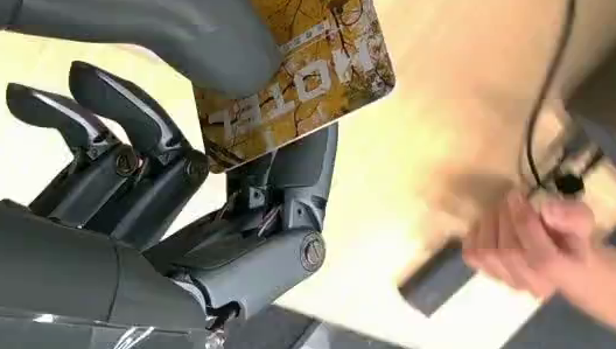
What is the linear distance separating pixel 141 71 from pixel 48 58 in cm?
4.8

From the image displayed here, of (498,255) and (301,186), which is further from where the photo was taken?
(498,255)

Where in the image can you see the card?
(295, 8)

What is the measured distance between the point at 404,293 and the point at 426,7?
26.8 centimetres

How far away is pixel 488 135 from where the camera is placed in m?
0.434

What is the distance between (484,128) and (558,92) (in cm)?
7.5

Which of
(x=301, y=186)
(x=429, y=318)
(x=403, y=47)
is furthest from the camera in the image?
(x=429, y=318)

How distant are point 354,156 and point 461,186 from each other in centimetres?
12.7

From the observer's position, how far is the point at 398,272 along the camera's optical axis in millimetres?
480

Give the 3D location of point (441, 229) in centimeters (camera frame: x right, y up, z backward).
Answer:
(12.0, -4.9, -47.1)

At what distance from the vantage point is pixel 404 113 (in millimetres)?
376

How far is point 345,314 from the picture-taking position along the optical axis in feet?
1.581

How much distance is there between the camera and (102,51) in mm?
256

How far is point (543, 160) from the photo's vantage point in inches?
18.57

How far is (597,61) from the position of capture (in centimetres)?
42.8

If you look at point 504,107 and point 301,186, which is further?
point 504,107

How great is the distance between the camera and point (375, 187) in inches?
16.01

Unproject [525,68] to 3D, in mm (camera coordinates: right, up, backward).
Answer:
(174, 86, -410)
